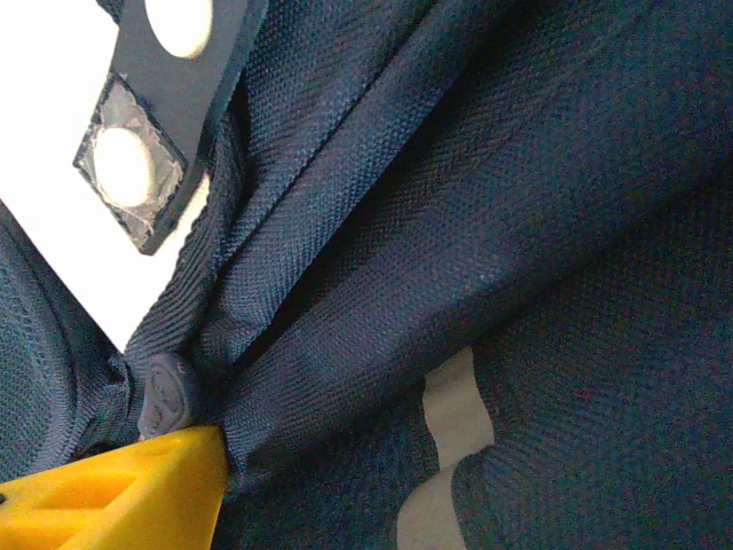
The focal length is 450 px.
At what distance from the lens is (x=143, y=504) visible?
63 millimetres

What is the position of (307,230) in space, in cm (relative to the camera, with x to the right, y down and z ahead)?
(-1.1, -0.8, 7.7)

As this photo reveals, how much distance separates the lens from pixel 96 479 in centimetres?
7.1

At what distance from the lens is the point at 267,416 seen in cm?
8.8

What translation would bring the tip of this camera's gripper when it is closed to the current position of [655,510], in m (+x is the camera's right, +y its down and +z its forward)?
(0.032, -0.009, -0.043)

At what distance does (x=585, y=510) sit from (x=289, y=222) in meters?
0.060

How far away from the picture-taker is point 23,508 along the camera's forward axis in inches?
2.41

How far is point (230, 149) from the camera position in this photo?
0.254 feet

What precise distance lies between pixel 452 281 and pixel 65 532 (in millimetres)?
63

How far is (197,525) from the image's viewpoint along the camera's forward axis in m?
0.080

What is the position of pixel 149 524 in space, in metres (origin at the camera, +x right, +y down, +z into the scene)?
(-0.032, 0.036, 0.065)

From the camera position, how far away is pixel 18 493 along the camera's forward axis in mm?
65

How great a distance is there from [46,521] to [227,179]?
5.6 centimetres

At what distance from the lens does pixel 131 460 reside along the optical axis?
75mm

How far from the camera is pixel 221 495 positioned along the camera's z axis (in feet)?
0.303

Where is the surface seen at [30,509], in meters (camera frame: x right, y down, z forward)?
(-0.047, 0.032, 0.061)
